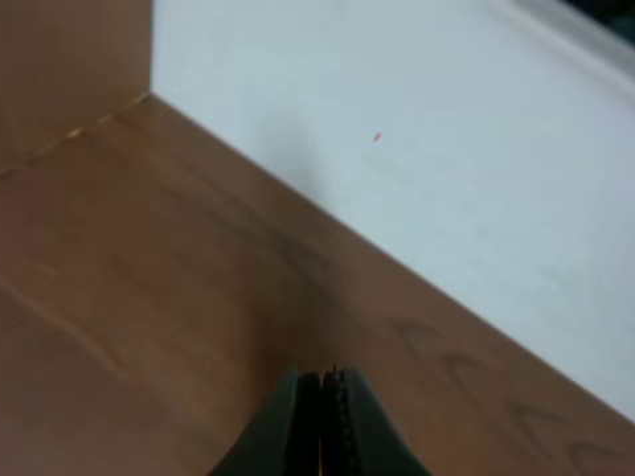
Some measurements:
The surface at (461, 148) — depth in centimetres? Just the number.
50.1
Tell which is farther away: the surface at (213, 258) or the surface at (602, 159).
surface at (213, 258)
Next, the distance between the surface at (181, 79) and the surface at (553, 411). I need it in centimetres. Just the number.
73.3
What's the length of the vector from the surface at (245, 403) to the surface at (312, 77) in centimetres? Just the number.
39.9
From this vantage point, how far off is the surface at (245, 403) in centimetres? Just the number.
48.3
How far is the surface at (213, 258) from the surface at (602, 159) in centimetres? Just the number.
46.3
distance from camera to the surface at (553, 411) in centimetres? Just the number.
60.8
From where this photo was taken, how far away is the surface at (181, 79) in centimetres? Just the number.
65.2
